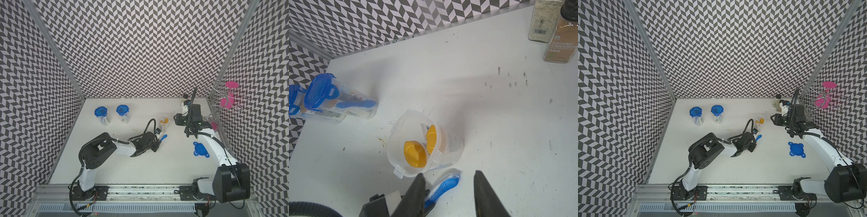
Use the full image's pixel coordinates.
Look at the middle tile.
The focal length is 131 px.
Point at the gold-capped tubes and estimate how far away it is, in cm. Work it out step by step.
Location: (415, 153)
Opposite edges: (404, 154), (426, 154)
Apparent span = 426 − 404 = 22 px
True span ≈ 3.1 cm
Depth = focal length × true span ÷ apparent span = 131 × 3.1 ÷ 22 = 18.5 cm
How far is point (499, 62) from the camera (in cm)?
31.1
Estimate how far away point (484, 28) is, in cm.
36.0
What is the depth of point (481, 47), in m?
0.345
